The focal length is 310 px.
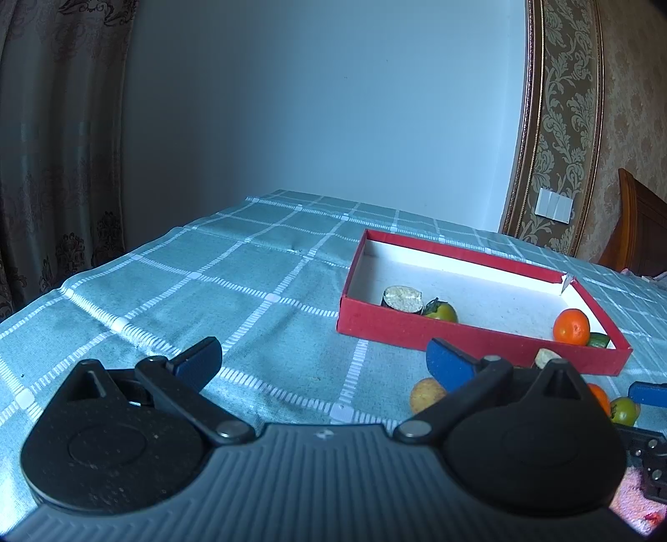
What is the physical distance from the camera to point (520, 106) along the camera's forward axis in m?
0.710

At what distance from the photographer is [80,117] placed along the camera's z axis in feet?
1.949

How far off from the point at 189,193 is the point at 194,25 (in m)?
0.551

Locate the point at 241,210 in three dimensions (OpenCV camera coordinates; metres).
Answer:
(-0.147, -0.096, 0.538)

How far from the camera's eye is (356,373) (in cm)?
20.7

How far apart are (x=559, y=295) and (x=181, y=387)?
47.9cm

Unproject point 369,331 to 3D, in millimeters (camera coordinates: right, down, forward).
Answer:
(36, 53, 239)

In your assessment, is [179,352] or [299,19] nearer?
[179,352]

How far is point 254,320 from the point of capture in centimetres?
24.8

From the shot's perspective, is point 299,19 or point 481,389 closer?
point 481,389

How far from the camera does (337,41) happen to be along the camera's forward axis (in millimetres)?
724

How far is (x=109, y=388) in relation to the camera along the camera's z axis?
0.067 m

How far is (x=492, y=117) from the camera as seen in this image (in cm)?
78.9

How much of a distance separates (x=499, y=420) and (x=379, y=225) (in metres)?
0.509

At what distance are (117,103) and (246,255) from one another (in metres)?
0.820

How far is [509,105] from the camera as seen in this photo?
756 millimetres

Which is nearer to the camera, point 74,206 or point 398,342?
point 398,342

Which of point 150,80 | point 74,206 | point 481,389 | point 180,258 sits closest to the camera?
point 481,389

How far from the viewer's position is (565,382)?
7.4 cm

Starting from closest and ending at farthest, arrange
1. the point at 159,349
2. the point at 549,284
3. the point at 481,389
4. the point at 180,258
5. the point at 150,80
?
1. the point at 481,389
2. the point at 159,349
3. the point at 180,258
4. the point at 549,284
5. the point at 150,80

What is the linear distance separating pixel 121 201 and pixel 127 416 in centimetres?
106.2

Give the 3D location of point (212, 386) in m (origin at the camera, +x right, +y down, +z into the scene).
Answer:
(-0.069, 0.076, 0.175)

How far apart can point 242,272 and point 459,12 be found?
997 mm
